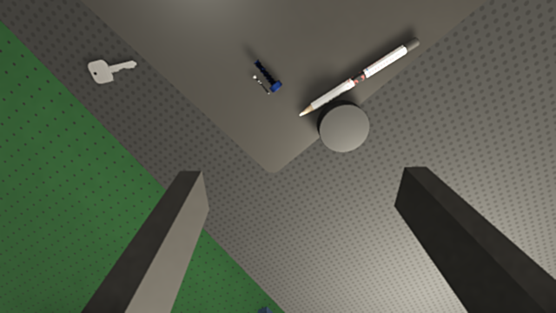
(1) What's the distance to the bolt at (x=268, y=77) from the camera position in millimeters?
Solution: 268 mm
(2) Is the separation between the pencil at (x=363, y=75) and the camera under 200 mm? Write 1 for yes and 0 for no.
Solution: 0
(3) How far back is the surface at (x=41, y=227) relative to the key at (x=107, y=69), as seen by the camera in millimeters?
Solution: 1036 mm
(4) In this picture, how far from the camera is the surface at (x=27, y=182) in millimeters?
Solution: 1183 mm
